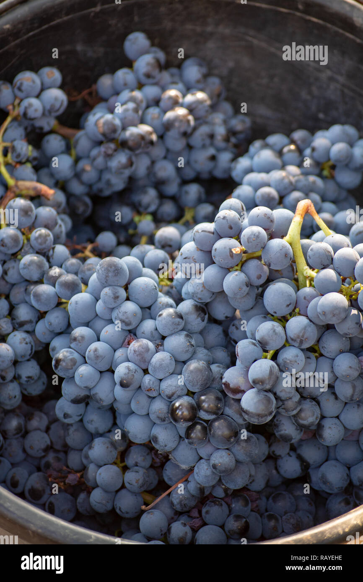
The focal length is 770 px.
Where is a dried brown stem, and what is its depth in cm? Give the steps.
Pixel: (167, 492)
Endpoints: (143, 510), (193, 470)
Apparent size = sqrt((193 - 143)^2 + (510 - 470)^2) = 64 px
Physical size ≈ 2.7 cm
Distance = focal length * physical size / apparent size = 770 * 2.7 / 64 = 32.5 cm
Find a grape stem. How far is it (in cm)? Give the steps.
Pixel: (296, 243)
Endpoints: (300, 288), (307, 198)
Apparent size = sqrt((307 - 300)^2 + (288 - 198)^2) = 90 px
Physical size ≈ 3.7 cm
Distance = focal length * physical size / apparent size = 770 * 3.7 / 90 = 31.7 cm
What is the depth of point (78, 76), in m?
0.39
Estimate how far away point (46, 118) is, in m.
0.38
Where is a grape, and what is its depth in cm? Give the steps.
Pixel: (279, 299)
Endpoints: (274, 283), (285, 315)
Apparent size = sqrt((285 - 274)^2 + (315 - 283)^2) = 34 px
Physical size ≈ 1.3 cm
Distance = focal length * physical size / apparent size = 770 * 1.3 / 34 = 29.4 cm
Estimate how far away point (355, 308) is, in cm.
30.7
